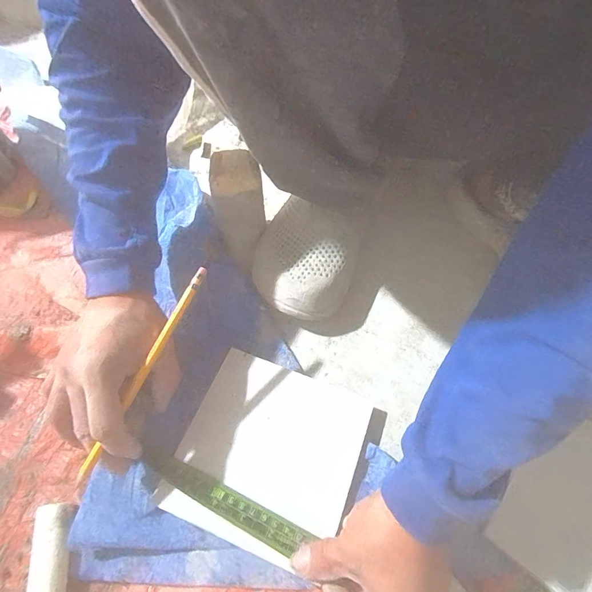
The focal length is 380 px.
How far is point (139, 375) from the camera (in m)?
0.295
